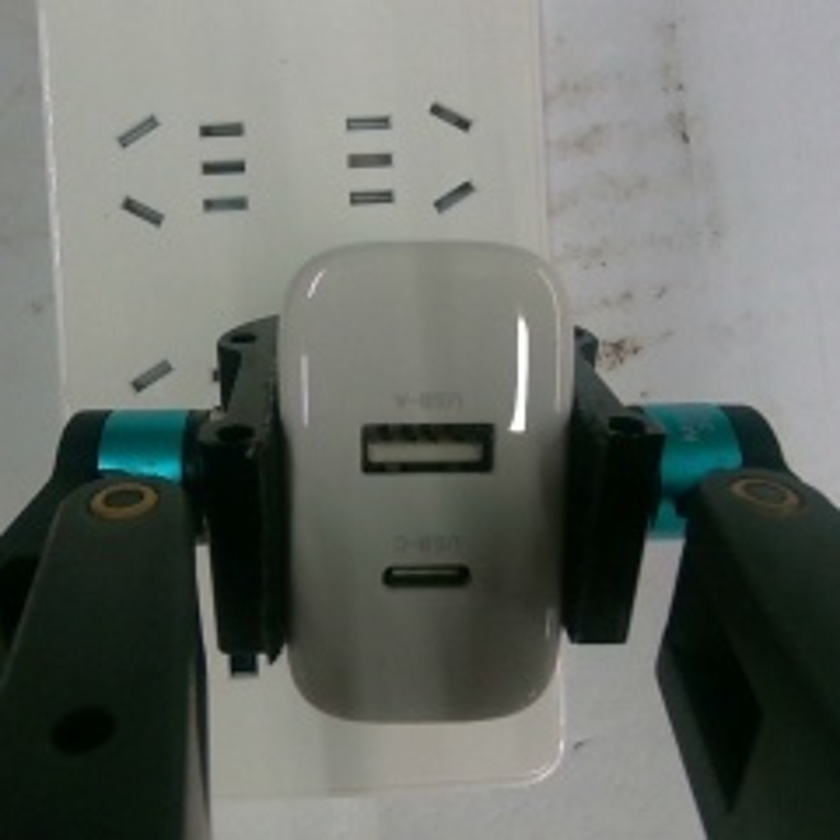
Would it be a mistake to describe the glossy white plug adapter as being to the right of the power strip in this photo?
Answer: no
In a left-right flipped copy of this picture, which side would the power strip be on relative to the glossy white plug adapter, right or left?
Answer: right
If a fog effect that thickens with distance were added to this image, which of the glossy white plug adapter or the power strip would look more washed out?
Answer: the power strip
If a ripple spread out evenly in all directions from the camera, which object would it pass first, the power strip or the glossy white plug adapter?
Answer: the glossy white plug adapter
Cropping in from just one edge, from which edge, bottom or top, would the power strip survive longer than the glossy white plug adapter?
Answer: bottom
